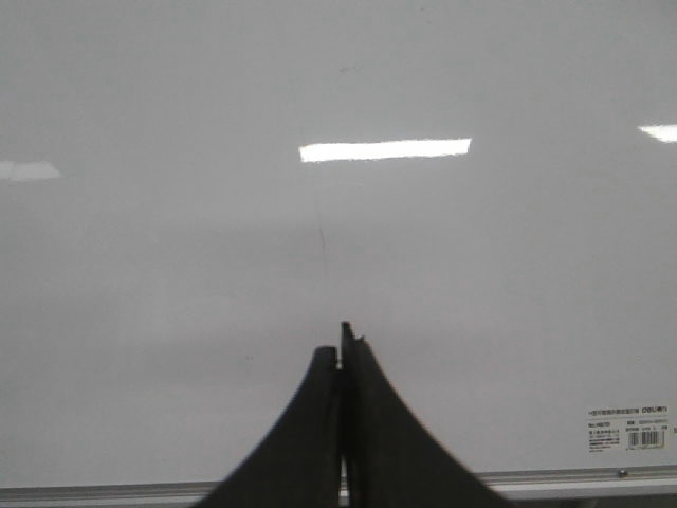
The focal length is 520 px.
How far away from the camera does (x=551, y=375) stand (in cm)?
30.3

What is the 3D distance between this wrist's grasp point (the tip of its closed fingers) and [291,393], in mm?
199

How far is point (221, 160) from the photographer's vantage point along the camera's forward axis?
0.993 ft

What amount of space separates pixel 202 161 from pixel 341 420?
0.800 ft

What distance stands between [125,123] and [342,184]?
132 millimetres

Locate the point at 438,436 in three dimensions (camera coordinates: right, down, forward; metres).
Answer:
(0.061, 0.114, 0.308)

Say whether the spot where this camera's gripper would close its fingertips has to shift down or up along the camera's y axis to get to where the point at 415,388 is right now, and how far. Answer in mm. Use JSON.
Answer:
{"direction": "down", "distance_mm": 53}

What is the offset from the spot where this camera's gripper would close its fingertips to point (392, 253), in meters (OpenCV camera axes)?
(0.030, -0.025, 0.183)

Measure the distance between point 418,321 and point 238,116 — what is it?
0.157 metres

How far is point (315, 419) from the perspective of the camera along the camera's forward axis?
0.082 meters

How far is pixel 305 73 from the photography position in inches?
11.80

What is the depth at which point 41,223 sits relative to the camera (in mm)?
310

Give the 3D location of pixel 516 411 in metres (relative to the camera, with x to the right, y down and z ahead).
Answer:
(0.105, 0.098, 0.304)

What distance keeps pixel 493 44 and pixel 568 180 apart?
0.286ft

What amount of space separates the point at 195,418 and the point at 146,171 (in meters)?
0.147

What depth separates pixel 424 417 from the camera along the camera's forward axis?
306 mm

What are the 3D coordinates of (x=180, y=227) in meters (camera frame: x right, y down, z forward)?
(-0.090, -0.009, 0.304)

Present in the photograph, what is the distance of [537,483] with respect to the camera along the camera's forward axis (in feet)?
1.029

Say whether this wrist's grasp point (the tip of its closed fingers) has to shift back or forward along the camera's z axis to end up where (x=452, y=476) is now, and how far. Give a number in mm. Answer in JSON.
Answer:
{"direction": "back", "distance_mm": 50}

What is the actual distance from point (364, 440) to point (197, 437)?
0.857 feet

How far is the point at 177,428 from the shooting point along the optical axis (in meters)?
0.308

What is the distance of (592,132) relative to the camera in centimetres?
29.5
